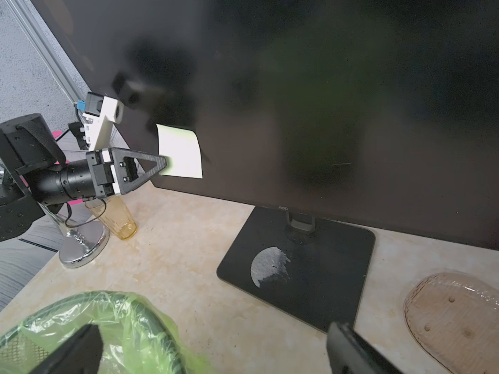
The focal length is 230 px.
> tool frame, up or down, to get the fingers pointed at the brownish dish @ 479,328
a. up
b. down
b. down
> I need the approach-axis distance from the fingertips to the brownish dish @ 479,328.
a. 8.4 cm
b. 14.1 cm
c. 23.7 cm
b. 14.1 cm
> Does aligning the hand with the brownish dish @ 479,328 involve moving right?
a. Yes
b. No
a. Yes
